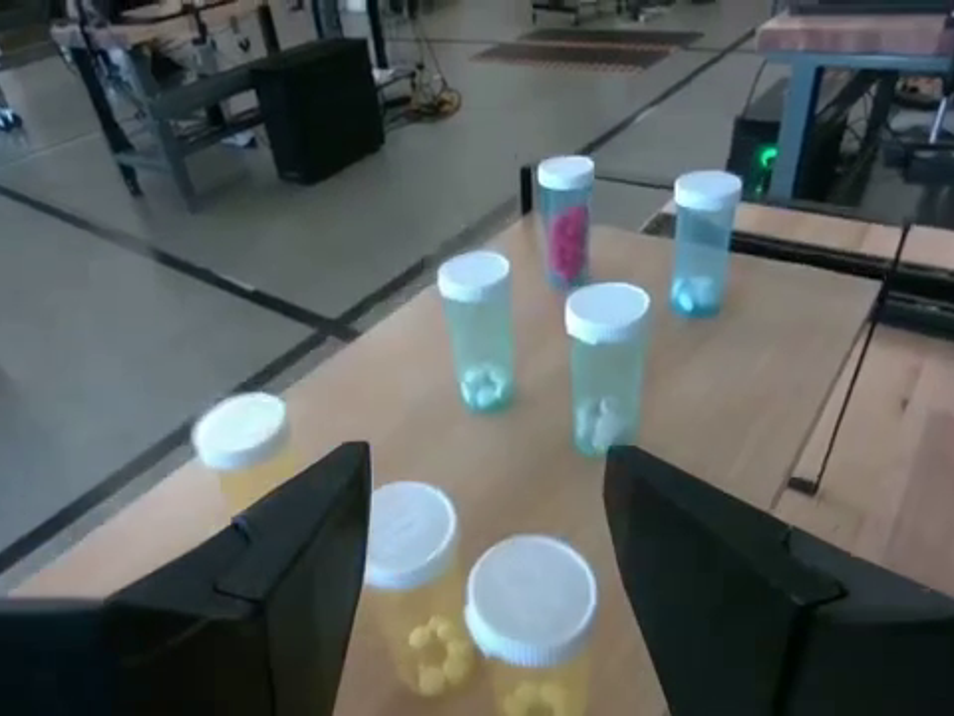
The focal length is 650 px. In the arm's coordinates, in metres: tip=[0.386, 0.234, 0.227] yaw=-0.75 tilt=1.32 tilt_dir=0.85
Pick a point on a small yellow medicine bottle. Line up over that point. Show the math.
Small yellow medicine bottle: at (412, 537)
Where the gripper would land: (516, 599)
Error right in the image: about -0.022 m
Error up in the image: about 0.018 m
Image right, in the arm's axes = (cos(yaw), sin(yaw)) = (cos(-0.75), sin(-0.75)) = (0.732, -0.682)
Image up, in the arm's axes = (-sin(yaw), cos(yaw)) = (0.682, 0.732)
Move = error right * image right + error up * image up = -0.022 * (0.732, -0.682) + 0.018 * (0.682, 0.732) = (-0.004, 0.028) m
Target = tip + move = (0.386, 0.234) + (-0.004, 0.028) = (0.382, 0.262) m
Distance to move = sqrt((-0.004)^2 + 0.028^2) = 0.028 m
Lined up already (within 0.02 m)? 0.028 >= 0.02, so no
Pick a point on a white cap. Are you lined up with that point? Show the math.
White cap: at (531, 579)
Where the gripper would land: (516, 599)
Error right in the image: about 0.004 m
Error up in the image: about 0.003 m
Image right, in the arm's axes = (cos(yaw), sin(yaw)) = (cos(-0.75), sin(-0.75)) = (0.732, -0.682)
Image up, in the arm's axes = (-sin(yaw), cos(yaw)) = (0.682, 0.732)
Move = error right * image right + error up * image up = 0.004 * (0.732, -0.682) + 0.003 * (0.682, 0.732) = (0.005, -0.001) m
Target = tip + move = (0.386, 0.234) + (0.005, -0.001) = (0.391, 0.233) m
Distance to move = sqrt(0.005^2 + (-0.001)^2) = 0.005 m
Lined up (within 0.02 m)? 0.005 < 0.02, so yes
